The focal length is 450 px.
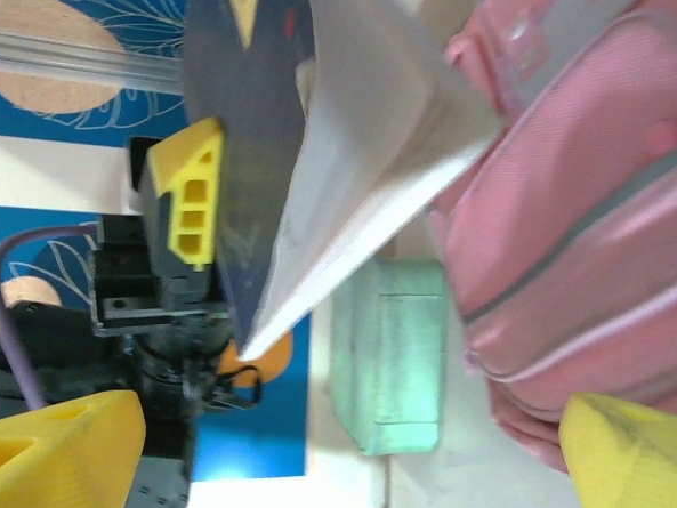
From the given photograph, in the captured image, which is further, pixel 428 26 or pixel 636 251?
pixel 428 26

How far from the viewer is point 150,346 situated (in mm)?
247

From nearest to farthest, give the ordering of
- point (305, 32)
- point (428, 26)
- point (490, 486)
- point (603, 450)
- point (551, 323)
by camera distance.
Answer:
point (603, 450)
point (305, 32)
point (551, 323)
point (490, 486)
point (428, 26)

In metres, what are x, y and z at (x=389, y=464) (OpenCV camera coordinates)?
(0.083, 0.339, 0.719)

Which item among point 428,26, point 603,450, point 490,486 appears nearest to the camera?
point 603,450

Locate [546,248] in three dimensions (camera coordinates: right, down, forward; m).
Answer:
(0.127, -0.003, 0.271)

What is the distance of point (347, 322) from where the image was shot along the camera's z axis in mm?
672

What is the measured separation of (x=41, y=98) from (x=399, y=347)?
2.157 ft

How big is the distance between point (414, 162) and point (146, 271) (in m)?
0.18

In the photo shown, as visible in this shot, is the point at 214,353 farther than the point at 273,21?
Yes

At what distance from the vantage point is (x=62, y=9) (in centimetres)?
59.8

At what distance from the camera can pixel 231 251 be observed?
0.611 feet

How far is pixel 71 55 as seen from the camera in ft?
2.23

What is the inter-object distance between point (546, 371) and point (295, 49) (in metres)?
0.24

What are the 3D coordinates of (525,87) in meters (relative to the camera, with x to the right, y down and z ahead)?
(0.127, -0.113, 0.300)

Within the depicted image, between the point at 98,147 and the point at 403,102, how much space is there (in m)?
0.75

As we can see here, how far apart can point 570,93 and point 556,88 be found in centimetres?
1.3

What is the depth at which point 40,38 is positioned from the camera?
0.66m

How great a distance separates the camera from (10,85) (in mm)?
682

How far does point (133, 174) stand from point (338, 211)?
7.87 inches

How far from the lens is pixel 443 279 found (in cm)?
56.6

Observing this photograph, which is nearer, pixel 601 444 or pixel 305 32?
pixel 601 444

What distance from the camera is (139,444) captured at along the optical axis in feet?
0.31
